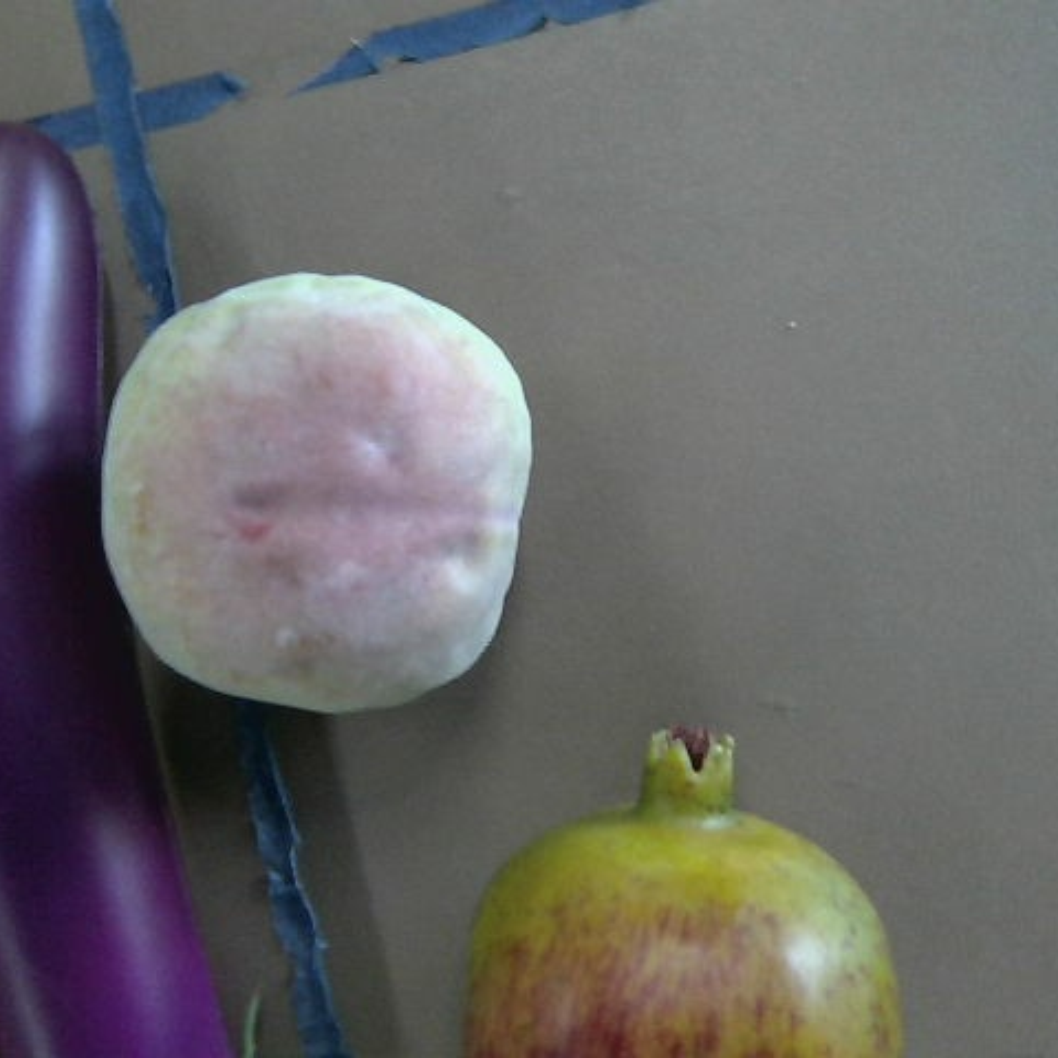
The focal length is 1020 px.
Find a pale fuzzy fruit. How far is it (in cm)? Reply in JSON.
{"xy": [318, 450], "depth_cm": 15.5}
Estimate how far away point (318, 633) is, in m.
0.157
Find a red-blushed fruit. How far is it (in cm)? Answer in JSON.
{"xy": [675, 926], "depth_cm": 14.7}
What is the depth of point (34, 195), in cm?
20.2
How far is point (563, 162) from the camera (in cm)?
23.2
